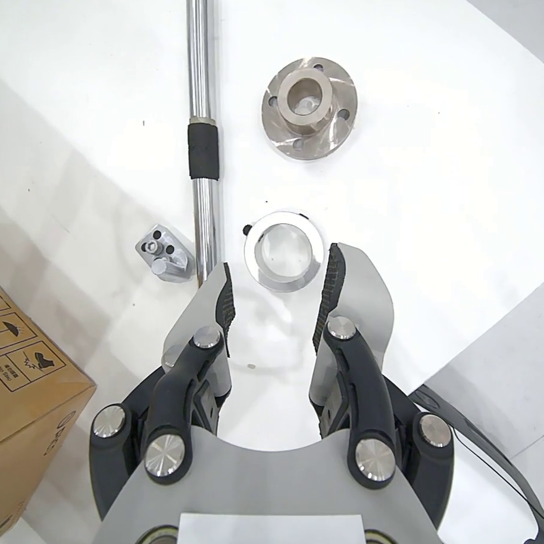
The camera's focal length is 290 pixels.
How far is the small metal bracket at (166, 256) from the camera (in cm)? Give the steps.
True size: about 2.9 cm
Edges: (152, 271), (182, 241)
Size in pixels = sqrt((182 - 152)^2 + (271 - 241)^2) = 42 px
Distance = focal length * true size / size in pixels = 290 * 2.9 / 42 = 20.0 cm
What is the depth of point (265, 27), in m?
0.171
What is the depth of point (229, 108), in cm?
18.2
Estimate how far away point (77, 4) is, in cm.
19.9
